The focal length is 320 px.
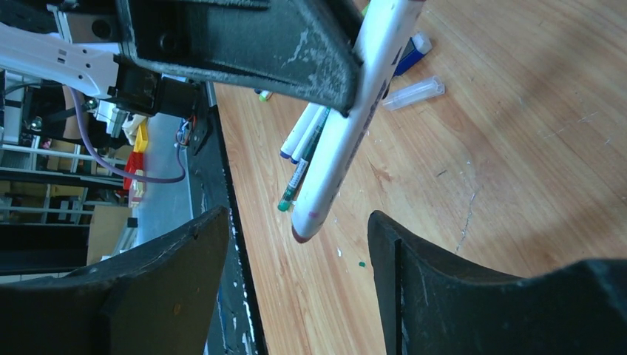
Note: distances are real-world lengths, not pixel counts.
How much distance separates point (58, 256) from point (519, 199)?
520.3cm

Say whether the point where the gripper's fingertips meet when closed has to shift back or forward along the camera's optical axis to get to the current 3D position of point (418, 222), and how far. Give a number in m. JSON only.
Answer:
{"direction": "forward", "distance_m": 0.053}

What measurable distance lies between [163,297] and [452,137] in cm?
17.4

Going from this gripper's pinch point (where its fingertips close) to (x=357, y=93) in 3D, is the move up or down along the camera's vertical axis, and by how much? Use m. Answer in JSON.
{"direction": "up", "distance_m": 0.040}

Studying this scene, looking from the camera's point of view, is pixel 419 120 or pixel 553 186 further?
pixel 419 120

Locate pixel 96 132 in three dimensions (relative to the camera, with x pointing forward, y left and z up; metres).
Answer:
(1.551, 1.055, 0.215)

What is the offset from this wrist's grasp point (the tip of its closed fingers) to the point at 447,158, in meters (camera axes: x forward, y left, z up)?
(0.042, -0.089, 0.028)

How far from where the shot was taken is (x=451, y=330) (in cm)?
6.1

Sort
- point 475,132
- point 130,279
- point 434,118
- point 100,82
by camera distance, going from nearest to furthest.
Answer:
1. point 130,279
2. point 475,132
3. point 434,118
4. point 100,82

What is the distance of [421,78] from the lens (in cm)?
21.3

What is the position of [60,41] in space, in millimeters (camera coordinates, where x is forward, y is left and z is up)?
(393, 313, 169)

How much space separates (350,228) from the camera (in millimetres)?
247

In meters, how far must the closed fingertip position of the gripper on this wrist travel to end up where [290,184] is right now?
0.15

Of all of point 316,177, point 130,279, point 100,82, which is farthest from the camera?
point 100,82

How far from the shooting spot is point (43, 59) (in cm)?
38.5

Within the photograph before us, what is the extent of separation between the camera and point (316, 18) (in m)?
0.08

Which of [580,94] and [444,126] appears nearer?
[580,94]

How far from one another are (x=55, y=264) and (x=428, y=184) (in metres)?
5.08

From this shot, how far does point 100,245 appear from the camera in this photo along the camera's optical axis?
124.57 inches

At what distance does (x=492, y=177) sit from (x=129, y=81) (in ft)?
1.62

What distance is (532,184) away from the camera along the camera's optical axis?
15.5 centimetres

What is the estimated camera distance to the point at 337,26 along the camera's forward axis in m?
0.09

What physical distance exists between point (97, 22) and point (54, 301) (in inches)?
3.85

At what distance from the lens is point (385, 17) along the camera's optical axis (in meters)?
0.08

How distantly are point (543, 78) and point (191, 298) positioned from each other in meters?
0.19

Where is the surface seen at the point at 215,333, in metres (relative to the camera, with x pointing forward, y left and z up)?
(0.404, 0.122, -0.202)

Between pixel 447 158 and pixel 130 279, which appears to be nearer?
pixel 130 279
